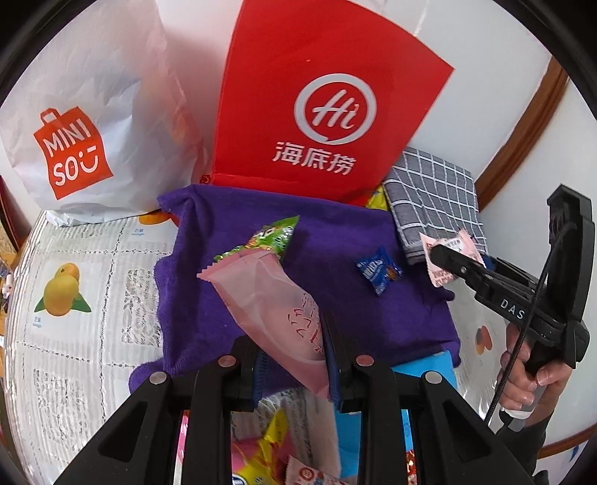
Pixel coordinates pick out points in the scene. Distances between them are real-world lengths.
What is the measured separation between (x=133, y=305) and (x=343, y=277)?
233 millimetres

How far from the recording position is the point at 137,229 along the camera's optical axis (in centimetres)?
22.2

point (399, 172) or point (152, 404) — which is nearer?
point (152, 404)

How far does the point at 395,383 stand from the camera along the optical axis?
2.37 inches

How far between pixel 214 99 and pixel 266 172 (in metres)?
0.149

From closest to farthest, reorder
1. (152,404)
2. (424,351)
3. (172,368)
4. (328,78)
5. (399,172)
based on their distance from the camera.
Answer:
(152,404), (172,368), (328,78), (424,351), (399,172)

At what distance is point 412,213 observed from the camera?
0.988 feet

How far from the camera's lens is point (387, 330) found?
0.815 feet

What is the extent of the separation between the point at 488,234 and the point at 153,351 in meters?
0.807

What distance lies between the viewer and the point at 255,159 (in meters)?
0.232

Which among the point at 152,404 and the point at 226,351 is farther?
the point at 226,351

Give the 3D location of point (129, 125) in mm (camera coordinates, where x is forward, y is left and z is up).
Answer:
(128, 136, 110)

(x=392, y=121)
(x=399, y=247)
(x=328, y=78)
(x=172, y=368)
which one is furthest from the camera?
(x=399, y=247)

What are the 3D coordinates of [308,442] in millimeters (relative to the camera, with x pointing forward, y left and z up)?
(161, -12, -168)

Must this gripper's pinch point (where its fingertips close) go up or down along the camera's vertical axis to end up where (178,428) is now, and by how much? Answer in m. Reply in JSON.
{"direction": "down", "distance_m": 0.022}

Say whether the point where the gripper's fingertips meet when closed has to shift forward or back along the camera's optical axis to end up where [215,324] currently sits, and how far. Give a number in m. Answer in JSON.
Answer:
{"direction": "forward", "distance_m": 0.064}

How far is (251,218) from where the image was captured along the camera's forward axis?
268mm

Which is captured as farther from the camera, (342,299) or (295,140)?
(342,299)

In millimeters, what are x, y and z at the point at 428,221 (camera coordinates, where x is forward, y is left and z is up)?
(315, -211, 59)

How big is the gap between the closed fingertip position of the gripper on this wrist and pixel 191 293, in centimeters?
11.3

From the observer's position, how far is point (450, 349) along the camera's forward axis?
22.5cm

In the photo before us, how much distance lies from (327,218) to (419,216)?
14.7 cm

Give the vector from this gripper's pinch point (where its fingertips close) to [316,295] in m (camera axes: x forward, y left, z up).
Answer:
(0.115, -0.023, -0.005)

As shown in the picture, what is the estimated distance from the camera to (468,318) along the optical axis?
31.4 cm

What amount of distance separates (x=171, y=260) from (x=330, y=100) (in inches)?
8.21

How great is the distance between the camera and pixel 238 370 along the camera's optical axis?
0.072m

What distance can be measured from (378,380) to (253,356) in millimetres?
46
